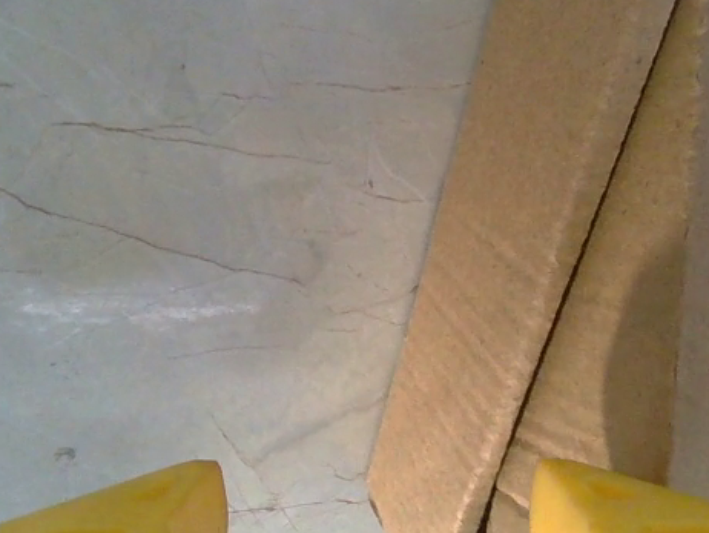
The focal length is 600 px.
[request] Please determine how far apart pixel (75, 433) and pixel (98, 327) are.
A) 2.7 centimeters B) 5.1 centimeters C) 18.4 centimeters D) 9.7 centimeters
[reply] A)
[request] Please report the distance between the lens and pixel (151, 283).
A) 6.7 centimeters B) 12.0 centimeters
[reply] B)
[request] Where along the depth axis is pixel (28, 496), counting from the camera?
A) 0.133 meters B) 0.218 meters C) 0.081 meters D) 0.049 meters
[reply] A)
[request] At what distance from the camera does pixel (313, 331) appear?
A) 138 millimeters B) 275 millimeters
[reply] A)
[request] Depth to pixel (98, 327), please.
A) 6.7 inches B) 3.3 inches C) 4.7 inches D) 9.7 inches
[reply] C)
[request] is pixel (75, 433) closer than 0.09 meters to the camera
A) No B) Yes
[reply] A)
